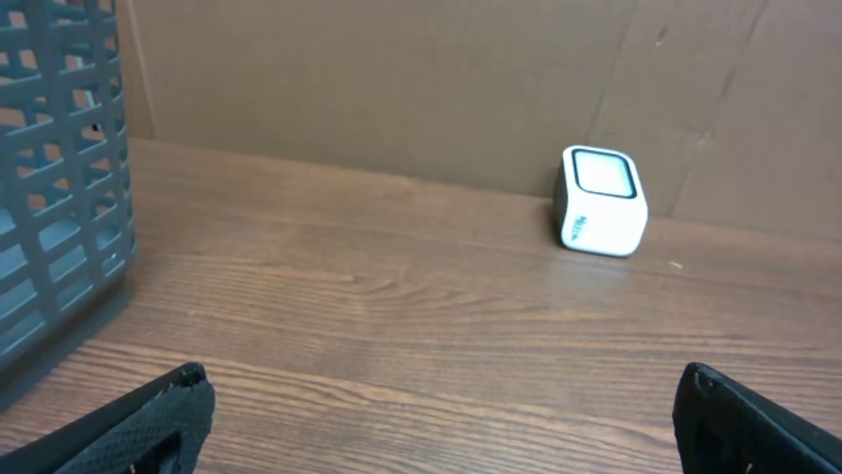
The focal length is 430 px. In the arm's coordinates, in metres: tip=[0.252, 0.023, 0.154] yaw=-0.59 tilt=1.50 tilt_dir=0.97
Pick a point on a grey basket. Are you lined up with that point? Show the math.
Grey basket: pixel (69, 245)
Where the gripper would land if lowered straight down: below the picture
Gap right in the picture ≈ -0.206 m
Gap up in the picture ≈ 0.155 m
Picture right, in the arm's axes = (cos(yaw), sin(yaw)) = (cos(-0.59), sin(-0.59)) = (0.831, -0.556)
Picture up, in the arm's axes = (-sin(yaw), cos(yaw)) = (0.556, 0.831)
Move = gap right × picture right + gap up × picture up = -0.206 × (0.831, -0.556) + 0.155 × (0.556, 0.831) = (-0.085, 0.243) m
Target = tip + move = (0.252, 0.023) + (-0.085, 0.243) = (0.167, 0.266) m
Distance to move = √((-0.085)² + 0.243²) = 0.257 m
Lined up (within 0.02 m)? 0.257 ≥ 0.02, so no
